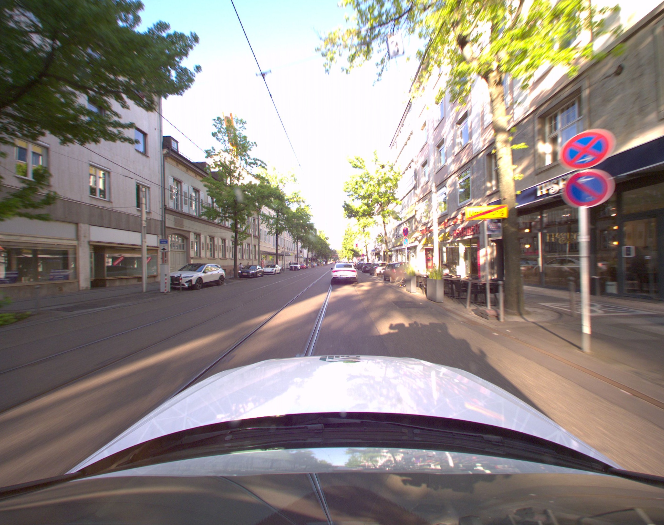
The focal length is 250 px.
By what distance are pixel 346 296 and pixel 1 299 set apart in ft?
35.2

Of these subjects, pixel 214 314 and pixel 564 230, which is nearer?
pixel 214 314

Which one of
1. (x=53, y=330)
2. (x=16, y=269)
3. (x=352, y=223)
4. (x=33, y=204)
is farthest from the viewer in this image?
(x=352, y=223)

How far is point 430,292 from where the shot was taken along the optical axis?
9.49 meters

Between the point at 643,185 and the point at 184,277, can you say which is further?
the point at 184,277

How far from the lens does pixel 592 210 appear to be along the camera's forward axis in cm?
856

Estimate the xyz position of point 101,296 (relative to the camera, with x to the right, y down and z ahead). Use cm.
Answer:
(-1121, 167, 1182)

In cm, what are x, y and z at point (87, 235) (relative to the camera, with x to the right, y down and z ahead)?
(-1434, -142, 1432)

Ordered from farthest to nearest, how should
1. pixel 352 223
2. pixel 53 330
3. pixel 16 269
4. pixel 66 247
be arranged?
pixel 352 223 > pixel 66 247 > pixel 16 269 > pixel 53 330

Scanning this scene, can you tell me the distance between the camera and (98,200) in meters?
15.0

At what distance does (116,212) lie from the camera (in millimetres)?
16199

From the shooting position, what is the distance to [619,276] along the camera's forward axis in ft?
25.5

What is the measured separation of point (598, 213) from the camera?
8570 mm

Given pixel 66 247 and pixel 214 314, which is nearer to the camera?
pixel 214 314

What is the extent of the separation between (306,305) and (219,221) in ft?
85.3

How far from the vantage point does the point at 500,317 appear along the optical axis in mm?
5983

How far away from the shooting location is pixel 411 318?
21.8ft

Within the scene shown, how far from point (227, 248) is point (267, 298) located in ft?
79.8

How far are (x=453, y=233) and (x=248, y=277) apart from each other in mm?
20946

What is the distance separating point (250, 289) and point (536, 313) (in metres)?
13.1

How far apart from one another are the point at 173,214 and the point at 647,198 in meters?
28.5

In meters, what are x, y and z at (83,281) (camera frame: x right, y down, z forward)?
(-14.30, 1.12, 14.03)

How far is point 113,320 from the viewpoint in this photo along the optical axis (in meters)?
6.79
